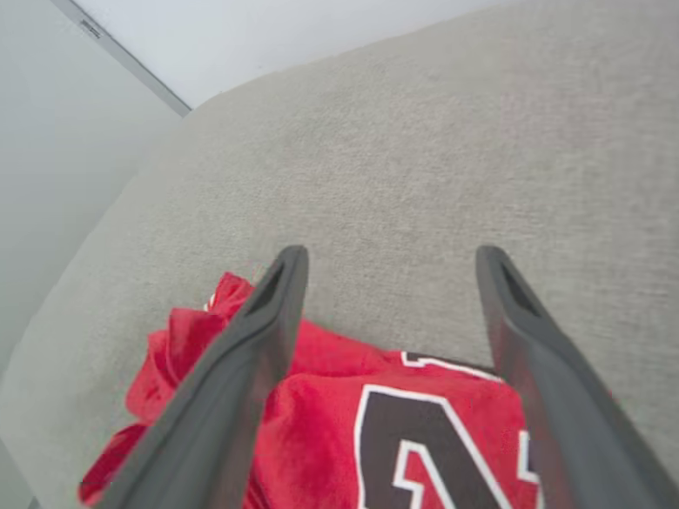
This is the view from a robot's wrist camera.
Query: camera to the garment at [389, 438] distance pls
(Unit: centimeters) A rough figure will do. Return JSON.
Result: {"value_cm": 15}
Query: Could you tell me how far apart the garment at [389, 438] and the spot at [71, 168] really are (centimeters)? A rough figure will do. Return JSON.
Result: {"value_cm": 100}
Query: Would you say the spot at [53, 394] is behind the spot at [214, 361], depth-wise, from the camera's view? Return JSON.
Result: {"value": true}
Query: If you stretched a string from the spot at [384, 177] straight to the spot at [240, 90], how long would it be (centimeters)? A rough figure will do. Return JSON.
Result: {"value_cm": 40}
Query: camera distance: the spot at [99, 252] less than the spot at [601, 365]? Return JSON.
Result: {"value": false}
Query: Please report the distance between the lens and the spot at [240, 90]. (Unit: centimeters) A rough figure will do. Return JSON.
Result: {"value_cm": 60}
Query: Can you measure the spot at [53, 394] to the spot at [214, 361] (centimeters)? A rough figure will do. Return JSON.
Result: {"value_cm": 39}
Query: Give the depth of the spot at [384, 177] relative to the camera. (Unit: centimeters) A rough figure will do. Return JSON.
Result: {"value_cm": 28}
